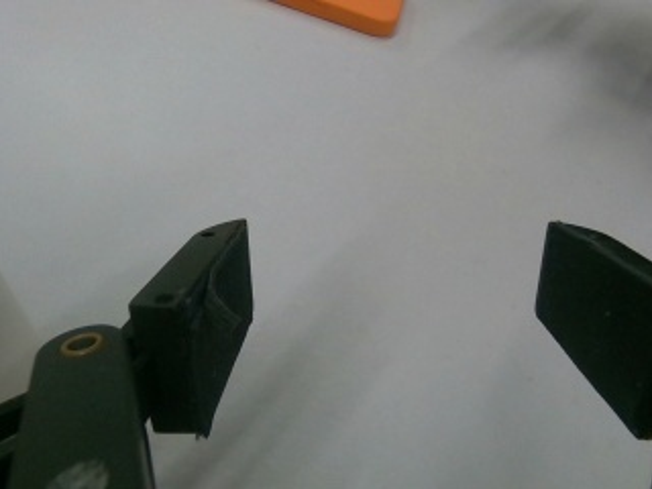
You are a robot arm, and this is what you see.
**Is the surface at (487,192) farther from the camera than the surface at (526,426)?**
Yep.

**Which has the larger distance to the camera, the surface at (626,58) or the surface at (282,243)?**
The surface at (626,58) is the more distant one.

**What depth does the camera see the surface at (314,302) at? In meters, please.**
Close to 0.162 m.

**Which one is closer to the lens, the surface at (363,166) or the surface at (522,396), in this image?**
The surface at (522,396) is in front.

